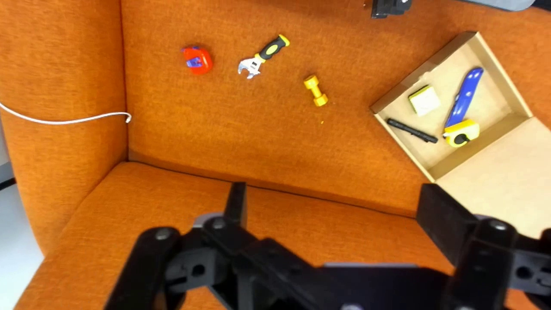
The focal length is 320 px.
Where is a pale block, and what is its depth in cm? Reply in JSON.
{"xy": [425, 100], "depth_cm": 71.0}
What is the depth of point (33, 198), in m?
0.81
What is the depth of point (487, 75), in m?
0.70
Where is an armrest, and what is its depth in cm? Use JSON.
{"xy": [64, 77], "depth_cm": 67.7}
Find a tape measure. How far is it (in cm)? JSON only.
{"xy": [466, 129], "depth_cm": 71.8}
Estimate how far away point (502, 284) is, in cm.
8.1
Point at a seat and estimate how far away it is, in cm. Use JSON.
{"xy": [241, 133], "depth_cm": 81.8}
